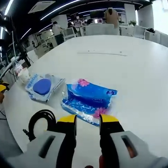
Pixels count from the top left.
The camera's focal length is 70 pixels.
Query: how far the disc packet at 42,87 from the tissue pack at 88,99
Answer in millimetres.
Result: 200
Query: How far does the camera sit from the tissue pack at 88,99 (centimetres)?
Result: 17.4
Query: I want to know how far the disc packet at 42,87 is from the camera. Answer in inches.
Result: 10.4
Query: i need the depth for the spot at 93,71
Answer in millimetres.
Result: 281
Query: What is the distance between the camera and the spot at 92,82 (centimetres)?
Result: 24.4
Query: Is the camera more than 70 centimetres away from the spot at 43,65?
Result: no
